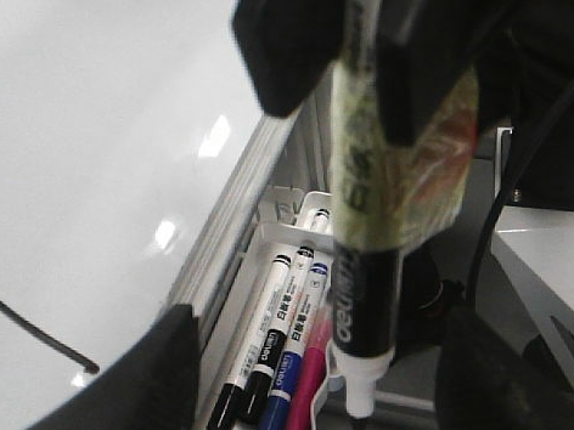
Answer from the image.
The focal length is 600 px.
Question: Which sits further from the lens, the surface at 377,108 or the surface at 532,203? Answer in a sentence.
Answer: Of the surface at 532,203 and the surface at 377,108, the one sitting further away is the surface at 532,203.

Question: How far away does the surface at 506,271 sit from the point where this was shot? Answer in a sentence.
Answer: The z-distance from the camera to the surface at 506,271 is 42.1 cm.

Question: Distance of the surface at 193,256 from camera < 18 cm?
Answer: No

